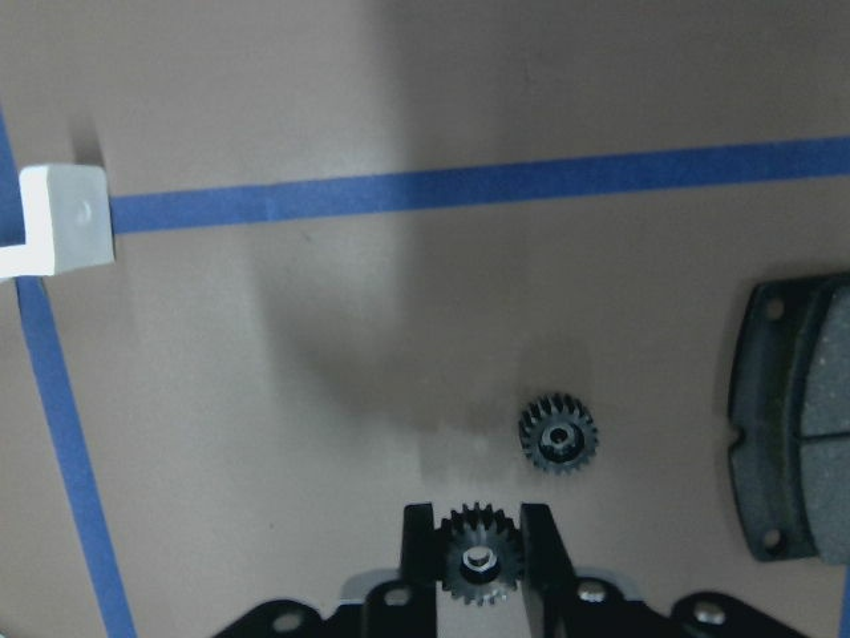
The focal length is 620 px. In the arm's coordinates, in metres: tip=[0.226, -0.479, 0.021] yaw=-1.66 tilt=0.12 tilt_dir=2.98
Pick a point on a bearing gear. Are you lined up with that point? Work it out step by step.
Bearing gear: pixel (559, 439)
Going straight down, the gripper lands at: (476, 542)
Gap right in the picture ≈ 0.025 m
Gap up in the picture ≈ 0.018 m
Picture right, in the arm's axes = (cos(yaw), sin(yaw)) = (cos(-1.66), sin(-1.66)) = (-0.089, -0.996)
Picture up, in the arm's axes = (-sin(yaw), cos(yaw)) = (0.996, -0.089)
Move = gap right × picture right + gap up × picture up = 0.025 × (-0.089, -0.996) + 0.018 × (0.996, -0.089) = (0.016, -0.027) m
Target = tip + move = (0.226, -0.479) + (0.016, -0.027) = (0.242, -0.506) m
Distance to move = √(0.016² + (-0.027)²) = 0.031 m
Lined up (within 0.02 m)? 0.031 ≥ 0.02, so no
